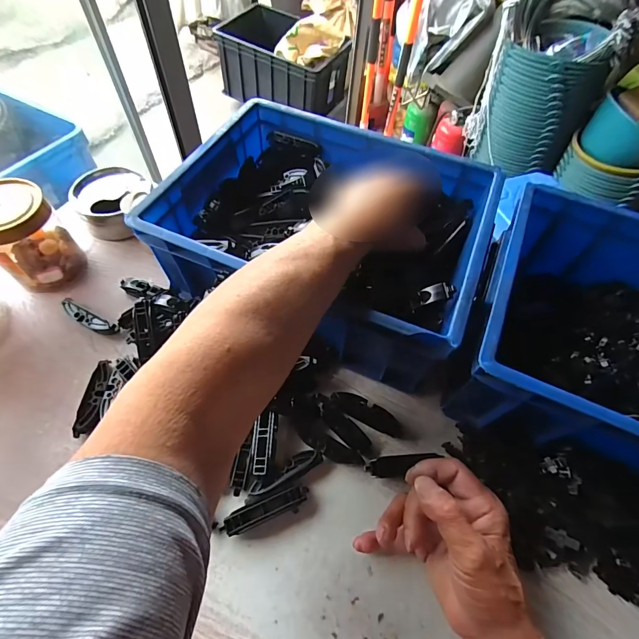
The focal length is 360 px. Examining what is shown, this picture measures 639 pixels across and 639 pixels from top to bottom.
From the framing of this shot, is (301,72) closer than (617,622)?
No

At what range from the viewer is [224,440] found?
20.8 cm

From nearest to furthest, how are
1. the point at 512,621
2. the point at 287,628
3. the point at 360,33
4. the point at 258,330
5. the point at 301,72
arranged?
the point at 258,330, the point at 512,621, the point at 287,628, the point at 360,33, the point at 301,72

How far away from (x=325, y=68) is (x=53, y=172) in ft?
4.581

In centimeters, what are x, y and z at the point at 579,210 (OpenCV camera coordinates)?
(29.0, -12.2, 40.6)

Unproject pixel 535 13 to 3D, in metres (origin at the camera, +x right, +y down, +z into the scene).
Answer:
(0.638, -0.903, 1.078)

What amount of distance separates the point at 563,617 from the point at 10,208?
0.664 metres

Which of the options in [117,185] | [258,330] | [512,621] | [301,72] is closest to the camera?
[258,330]

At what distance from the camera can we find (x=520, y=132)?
3.887 feet

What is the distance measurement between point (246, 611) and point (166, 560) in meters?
0.209

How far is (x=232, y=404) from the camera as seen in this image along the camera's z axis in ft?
0.703

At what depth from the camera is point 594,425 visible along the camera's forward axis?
0.937ft

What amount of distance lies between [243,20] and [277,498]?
7.684ft

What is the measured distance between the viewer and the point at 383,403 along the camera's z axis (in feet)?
1.317

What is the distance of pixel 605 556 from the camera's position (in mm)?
322

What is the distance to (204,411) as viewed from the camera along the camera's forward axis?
19.5cm

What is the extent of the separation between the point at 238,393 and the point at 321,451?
0.578 feet

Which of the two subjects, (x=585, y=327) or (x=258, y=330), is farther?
(x=585, y=327)

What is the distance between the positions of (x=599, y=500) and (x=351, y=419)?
0.229 meters

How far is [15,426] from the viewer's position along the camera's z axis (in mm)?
374

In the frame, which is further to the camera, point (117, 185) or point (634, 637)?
point (117, 185)

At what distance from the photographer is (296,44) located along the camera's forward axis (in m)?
1.759

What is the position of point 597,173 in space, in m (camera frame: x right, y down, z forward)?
(0.848, -0.444, 1.113)
